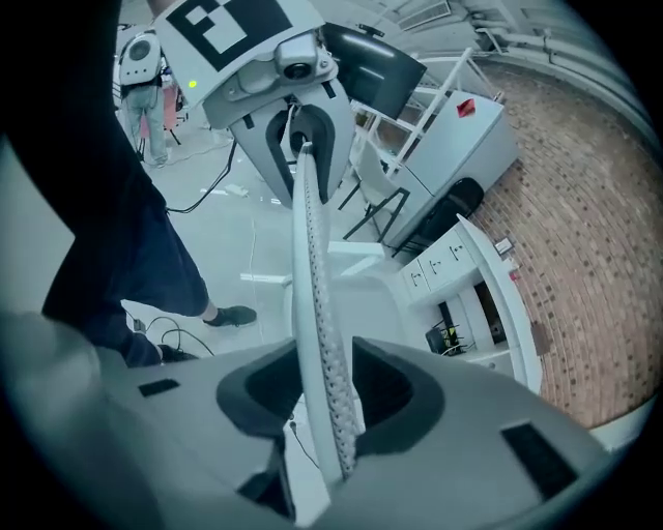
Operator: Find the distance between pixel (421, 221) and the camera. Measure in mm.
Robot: Around 1203 mm.
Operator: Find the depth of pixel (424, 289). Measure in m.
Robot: Around 1.059 m.
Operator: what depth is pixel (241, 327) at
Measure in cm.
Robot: Around 71.6 cm.
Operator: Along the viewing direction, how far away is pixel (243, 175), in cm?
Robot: Around 133.4 cm.
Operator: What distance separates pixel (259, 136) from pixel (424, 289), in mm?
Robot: Around 1264 mm.
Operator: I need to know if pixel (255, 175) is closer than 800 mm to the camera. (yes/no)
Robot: No.
